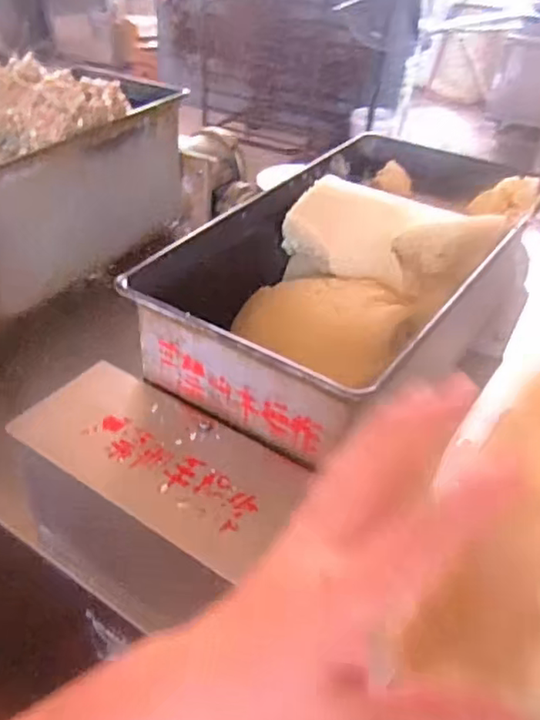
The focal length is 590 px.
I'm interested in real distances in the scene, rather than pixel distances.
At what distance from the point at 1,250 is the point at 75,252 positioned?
0.14 meters

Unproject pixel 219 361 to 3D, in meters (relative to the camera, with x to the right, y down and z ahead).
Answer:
(-0.043, 0.003, 0.492)

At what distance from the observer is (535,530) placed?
0.22m

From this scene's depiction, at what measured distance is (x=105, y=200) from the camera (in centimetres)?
90.6

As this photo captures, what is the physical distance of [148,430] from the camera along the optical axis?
49.8 centimetres

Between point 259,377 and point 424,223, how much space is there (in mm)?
277

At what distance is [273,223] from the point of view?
0.67 m

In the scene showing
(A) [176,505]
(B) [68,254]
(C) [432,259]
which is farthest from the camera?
(B) [68,254]

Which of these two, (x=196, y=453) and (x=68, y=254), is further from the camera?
(x=68, y=254)

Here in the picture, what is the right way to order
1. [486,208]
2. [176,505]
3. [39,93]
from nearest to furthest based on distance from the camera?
[176,505] < [486,208] < [39,93]

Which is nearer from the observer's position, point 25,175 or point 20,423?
point 20,423

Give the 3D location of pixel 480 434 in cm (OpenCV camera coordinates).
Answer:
(8.1, 3.1, 24.1)

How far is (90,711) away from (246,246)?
513 mm

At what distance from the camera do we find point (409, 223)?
0.65m

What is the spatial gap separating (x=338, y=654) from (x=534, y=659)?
7.9 cm

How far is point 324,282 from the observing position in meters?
0.62

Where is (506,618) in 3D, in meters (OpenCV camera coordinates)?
(0.090, 0.101, 0.228)

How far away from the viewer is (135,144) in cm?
90.8

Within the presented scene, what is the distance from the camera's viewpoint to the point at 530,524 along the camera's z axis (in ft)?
0.74

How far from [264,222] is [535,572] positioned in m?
0.50

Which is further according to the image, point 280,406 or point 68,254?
point 68,254

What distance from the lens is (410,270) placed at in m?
0.65

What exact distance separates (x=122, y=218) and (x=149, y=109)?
0.519 feet
